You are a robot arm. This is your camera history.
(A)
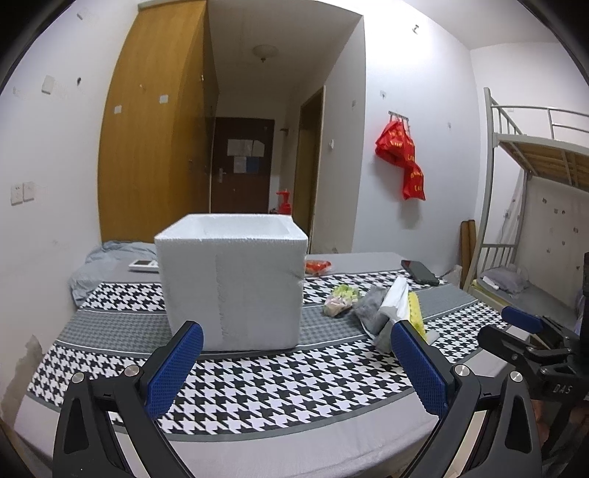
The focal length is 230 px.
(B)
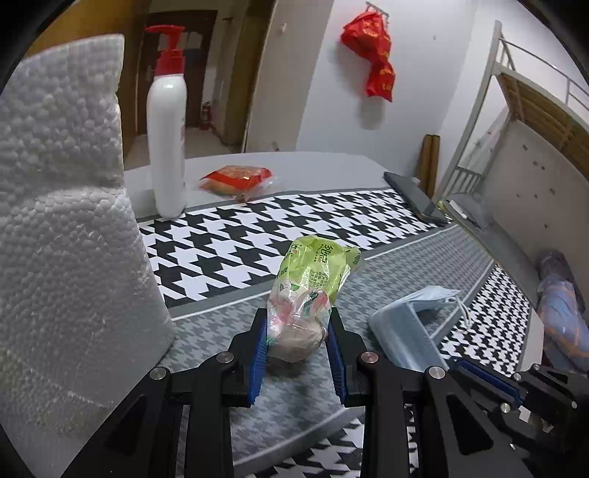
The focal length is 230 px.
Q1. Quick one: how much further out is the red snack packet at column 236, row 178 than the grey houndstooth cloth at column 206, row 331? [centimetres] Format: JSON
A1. {"answer_cm": 11.3}

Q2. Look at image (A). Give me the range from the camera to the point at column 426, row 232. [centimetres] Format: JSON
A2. {"answer_cm": 178.8}

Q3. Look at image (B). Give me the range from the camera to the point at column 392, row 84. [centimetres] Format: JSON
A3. {"answer_cm": 102.9}

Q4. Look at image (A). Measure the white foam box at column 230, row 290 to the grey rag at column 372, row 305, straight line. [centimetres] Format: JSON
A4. {"answer_cm": 22.8}

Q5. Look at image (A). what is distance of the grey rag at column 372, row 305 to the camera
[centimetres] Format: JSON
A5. {"answer_cm": 35.3}

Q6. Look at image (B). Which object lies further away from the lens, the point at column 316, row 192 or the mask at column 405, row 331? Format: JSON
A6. {"answer": "point at column 316, row 192"}

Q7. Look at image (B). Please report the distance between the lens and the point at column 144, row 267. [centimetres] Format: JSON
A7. {"answer_cm": 8.1}

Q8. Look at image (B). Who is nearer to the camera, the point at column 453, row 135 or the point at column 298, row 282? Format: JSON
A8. {"answer": "point at column 298, row 282"}

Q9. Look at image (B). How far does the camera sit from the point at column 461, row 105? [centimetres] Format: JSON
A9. {"answer_cm": 140.9}

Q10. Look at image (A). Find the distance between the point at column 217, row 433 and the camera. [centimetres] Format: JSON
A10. {"answer_cm": 16.5}

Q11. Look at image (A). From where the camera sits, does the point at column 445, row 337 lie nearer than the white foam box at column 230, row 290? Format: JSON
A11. {"answer": false}

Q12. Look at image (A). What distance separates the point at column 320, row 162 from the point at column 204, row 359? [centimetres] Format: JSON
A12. {"answer_cm": 216.1}

